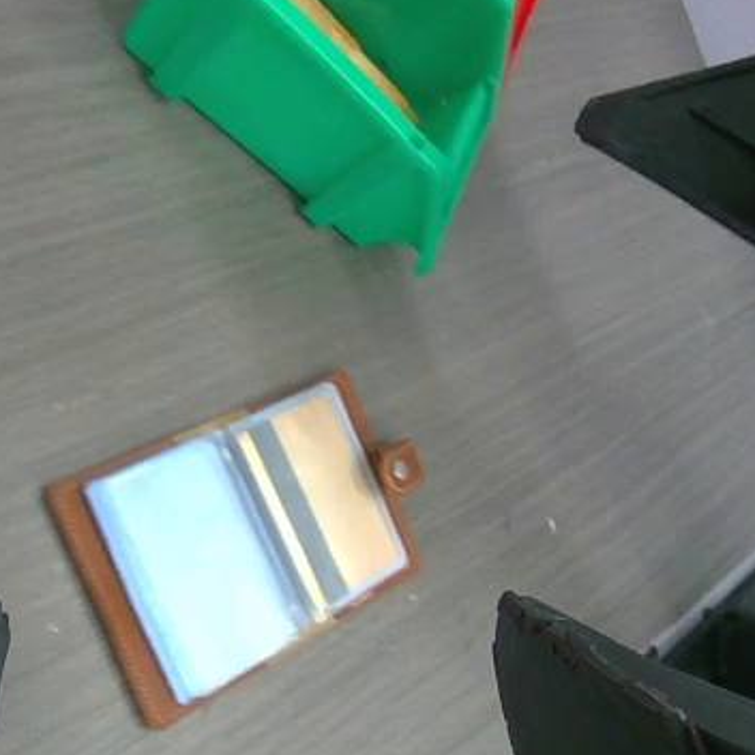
Please tell me the depth of the card holder as seen from the camera. Report lengths in centimetres.
=> around 35.6 centimetres
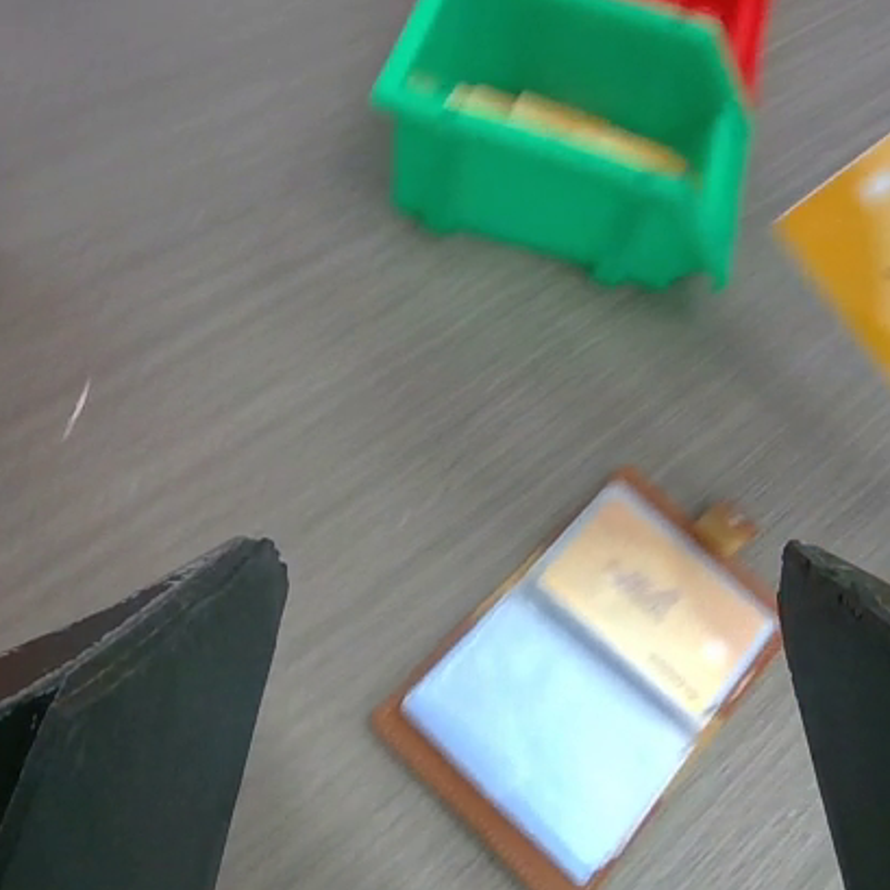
Please tell me the depth of the card holder as seen from the camera. Report lengths in centimetres.
=> around 32.8 centimetres
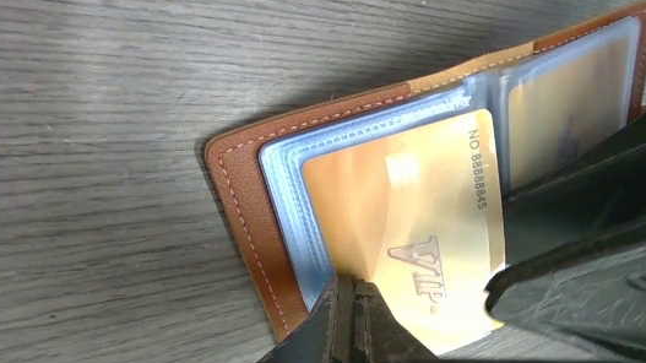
Please tell me the depth of the card holder at (237, 175) as seen from the camera. Report lengths in centimetres.
=> around 12.5 centimetres
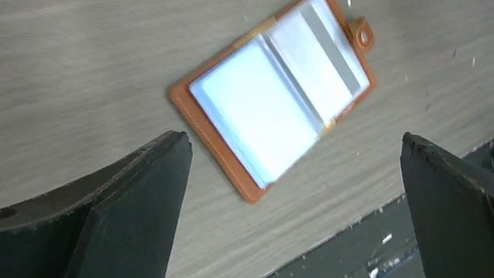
Please tell me the depth of the card holder as seen from the camera. Report lengths in centimetres.
=> around 28.9 centimetres
